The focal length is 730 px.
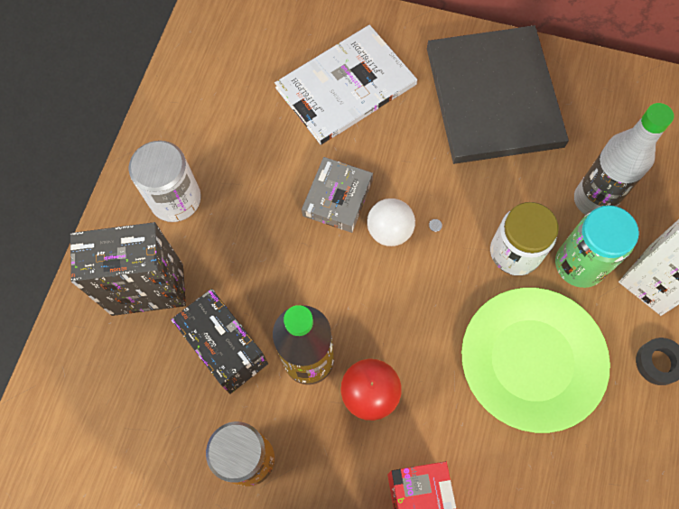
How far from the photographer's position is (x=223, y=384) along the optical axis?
0.89m

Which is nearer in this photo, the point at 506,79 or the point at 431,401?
the point at 431,401

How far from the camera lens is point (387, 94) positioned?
1.09 metres

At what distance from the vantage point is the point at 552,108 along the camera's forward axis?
1.06 meters

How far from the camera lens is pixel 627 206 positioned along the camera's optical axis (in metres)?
1.04

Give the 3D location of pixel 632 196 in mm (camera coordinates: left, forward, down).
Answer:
(-416, 1042, -83)

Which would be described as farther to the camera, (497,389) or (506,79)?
(506,79)

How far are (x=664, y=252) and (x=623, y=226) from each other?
0.178ft

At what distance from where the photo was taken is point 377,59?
1.11 metres

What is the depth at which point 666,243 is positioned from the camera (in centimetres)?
85.2

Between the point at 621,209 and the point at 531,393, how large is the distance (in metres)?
0.26

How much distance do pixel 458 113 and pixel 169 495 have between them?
2.142 feet

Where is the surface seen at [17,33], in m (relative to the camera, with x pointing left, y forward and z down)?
(0.877, 1.997, -0.602)

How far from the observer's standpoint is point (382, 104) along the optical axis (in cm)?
109.1

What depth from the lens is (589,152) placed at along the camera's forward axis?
1066 mm

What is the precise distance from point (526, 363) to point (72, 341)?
60.4 cm

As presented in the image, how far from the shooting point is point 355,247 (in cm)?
102.1

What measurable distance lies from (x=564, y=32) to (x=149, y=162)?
0.69 metres

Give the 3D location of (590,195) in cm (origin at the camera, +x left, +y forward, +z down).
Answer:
(-33.8, 99.0, -8.0)

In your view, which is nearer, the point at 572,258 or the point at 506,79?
the point at 572,258

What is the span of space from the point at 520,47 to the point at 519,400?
0.52 metres
